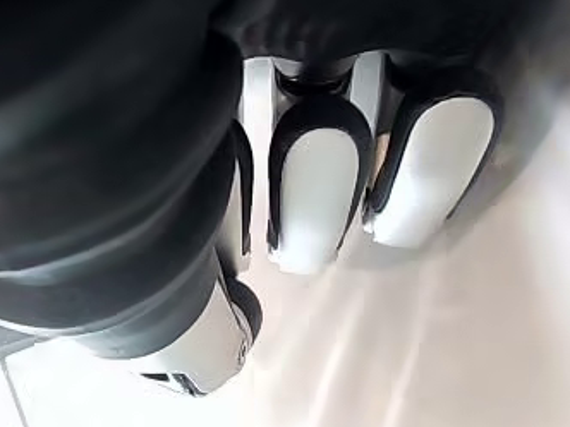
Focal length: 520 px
Prompt: Verify: the surface at column 380, row 33 has smaller depth from the camera than the surface at column 467, row 333. (yes/no)
Response: Yes

Prompt: Camera-to-surface at column 150, row 60 range? Tell me briefly.
Response: About 5.5 centimetres.

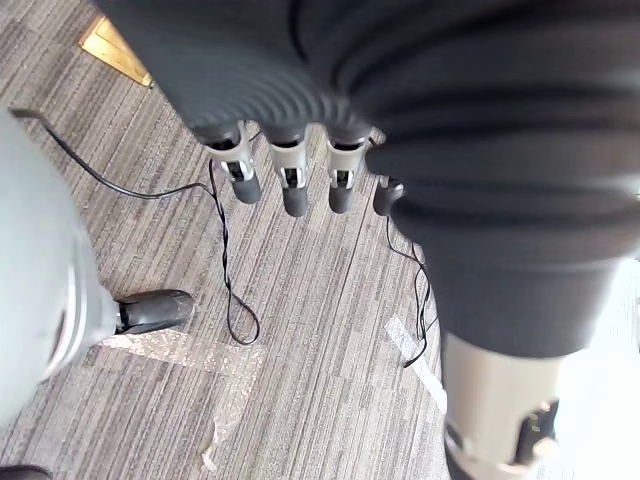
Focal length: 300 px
Prompt: Verify: the surface at column 310, row 277 has smaller depth from the camera than the surface at column 191, row 349. (yes/no)
Response: No

Prompt: Camera-to-surface at column 101, row 347 range? Tell me briefly.
Response: About 53.6 centimetres.

